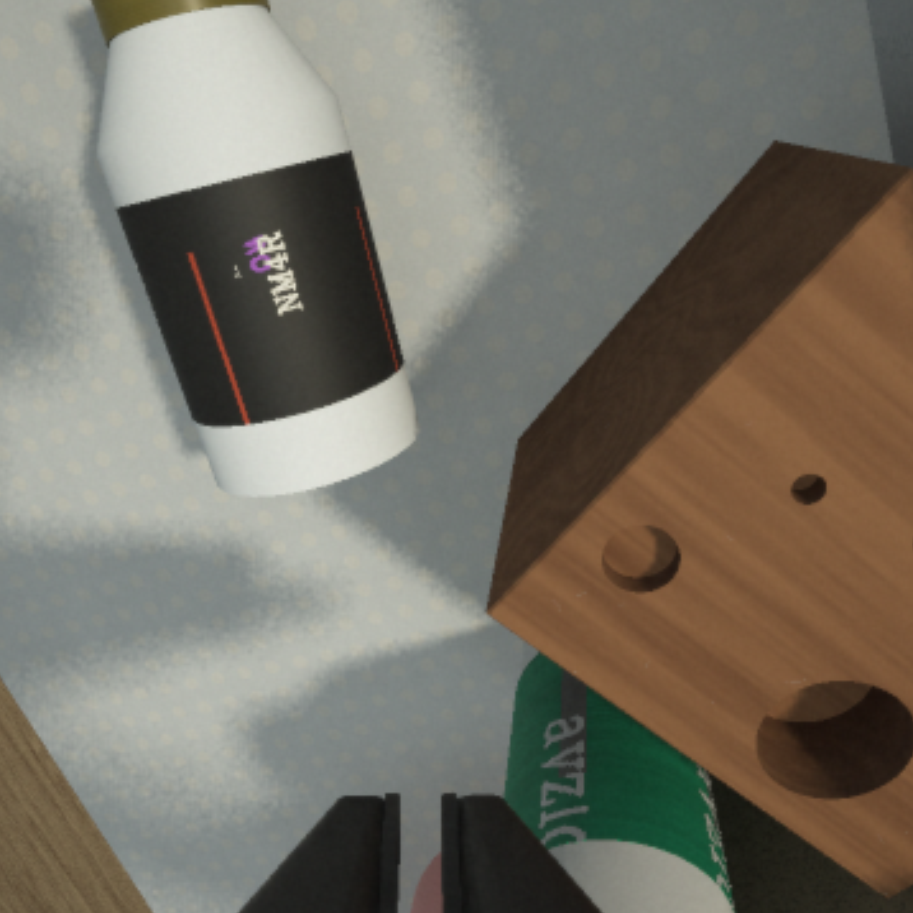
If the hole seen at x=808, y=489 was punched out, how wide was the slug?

0.2 inches

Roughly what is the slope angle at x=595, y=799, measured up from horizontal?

90°

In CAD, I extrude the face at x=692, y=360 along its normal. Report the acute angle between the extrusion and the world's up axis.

90°

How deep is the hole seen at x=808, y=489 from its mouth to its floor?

0.2 inches

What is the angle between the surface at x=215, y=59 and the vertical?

50°

